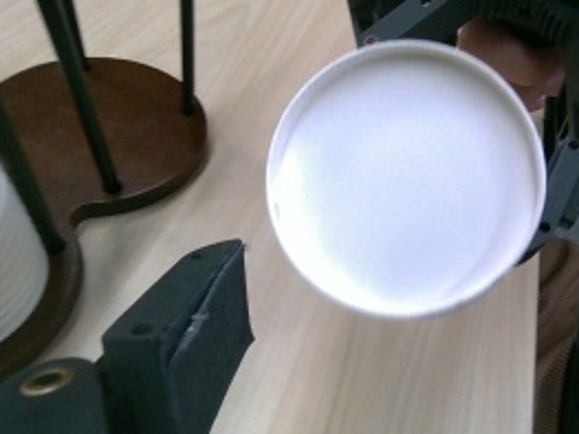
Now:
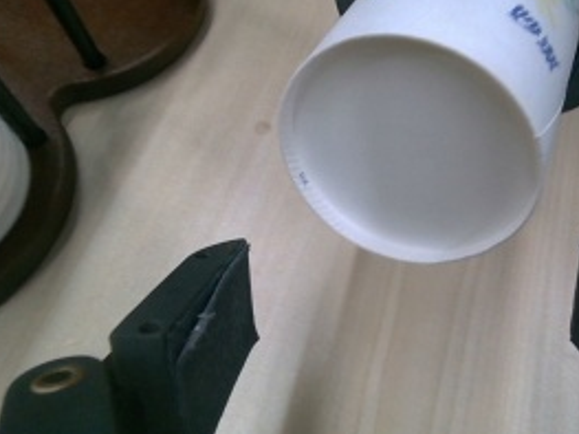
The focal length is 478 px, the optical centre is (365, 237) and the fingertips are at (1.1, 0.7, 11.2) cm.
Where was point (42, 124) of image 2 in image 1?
[63, 235]
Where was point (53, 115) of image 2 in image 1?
[71, 228]
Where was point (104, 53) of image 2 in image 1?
[120, 181]
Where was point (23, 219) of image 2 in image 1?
[34, 315]
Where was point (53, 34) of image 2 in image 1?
[81, 163]
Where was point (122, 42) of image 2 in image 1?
[136, 173]
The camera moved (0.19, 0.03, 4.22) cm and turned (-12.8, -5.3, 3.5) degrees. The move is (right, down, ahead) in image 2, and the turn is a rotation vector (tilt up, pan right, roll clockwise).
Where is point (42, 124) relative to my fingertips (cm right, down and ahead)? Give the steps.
Match in image 1: (63, 235)
Lens distortion: small
Corrected for the turn = (63, 235) rotated by (12.8, 5.3, -3.5) degrees = (113, 146)
Parallax in x = 113 - 42 = 71 px
Pixels from centre = 113 - 365 = -252 px
Depth = (focal length × move right - pixels from centre × move ahead) / parallax = (478 × 0.19 - (-252) × 4.22) / 71 = (90.82 - (-1063.44)) / 71 = 1154.26 / 71 = 16.3 cm
Right of the camera ≈ -11.2 cm
Down from the camera ≈ -3.9 cm
From the fingertips = (right, down, depth) - fingertips = (-11.2, -3.9, 16.3) - (1.1, 0.7, 11.2) = (-12.3, -4.6, 5.1) cm
Between the fingers? no
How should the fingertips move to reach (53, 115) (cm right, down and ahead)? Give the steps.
Match in image 1: (71, 228)
Lens distortion: small
Corrected for the turn = (71, 228) rotated by (12.8, 5.3, -3.5) degrees = (119, 139)
Parallax in x = 119 - 53 = 66 px
Pixels from centre = 119 - 365 = -246 px
Depth = (focal length × move right - pixels from centre × move ahead) / parallax = (478 × 0.19 - (-246) × 4.22) / 66 = (90.82 - (-1038.12)) / 66 = 1128.94 / 66 = 17.1 cm
Right of the camera = (x - centre x) × depth / focal length = (53 - 365) × 17.1 / 478 = -11.2 cm
Down from the camera = (y - centre y) × depth / focal length = (115 - 237) × 17.1 / 478 = -4.4 cm
From the fingertips = (right, down, depth) - fingertips = (-11.2, -4.4, 17.1) - (1.1, 0.7, 11.2) = (-12.3, -5.1, 5.9) cm
Between the fingers? no
